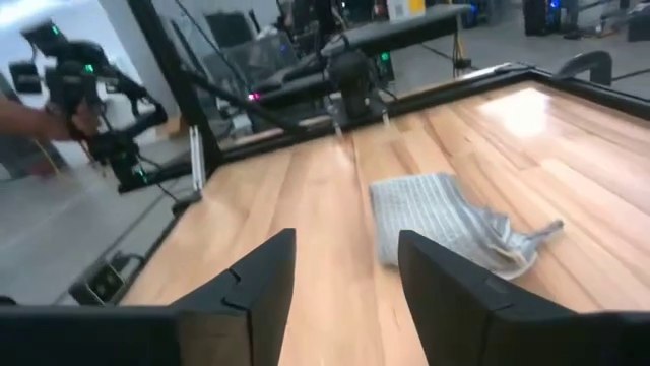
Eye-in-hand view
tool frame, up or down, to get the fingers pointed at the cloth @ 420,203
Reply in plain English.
It's down in the gripper's frame.
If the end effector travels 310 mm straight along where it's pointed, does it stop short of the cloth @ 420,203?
no
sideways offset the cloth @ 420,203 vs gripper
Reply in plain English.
Maybe 85 mm right.
